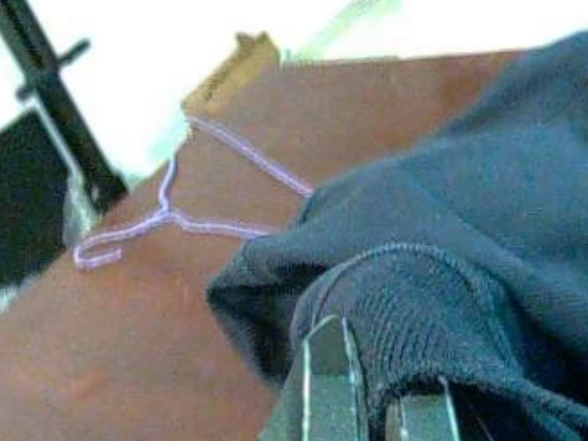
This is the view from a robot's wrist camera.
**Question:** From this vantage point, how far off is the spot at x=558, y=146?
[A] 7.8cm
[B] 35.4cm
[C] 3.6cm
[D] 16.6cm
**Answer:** D

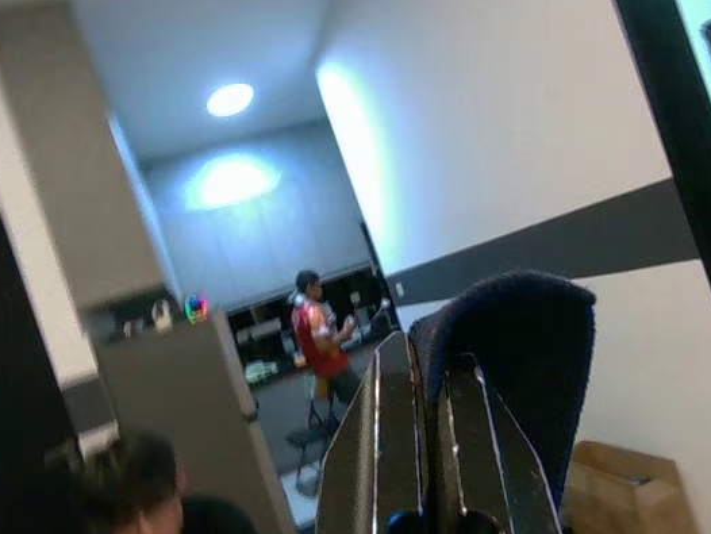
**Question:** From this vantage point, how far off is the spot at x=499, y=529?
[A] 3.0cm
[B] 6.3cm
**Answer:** B

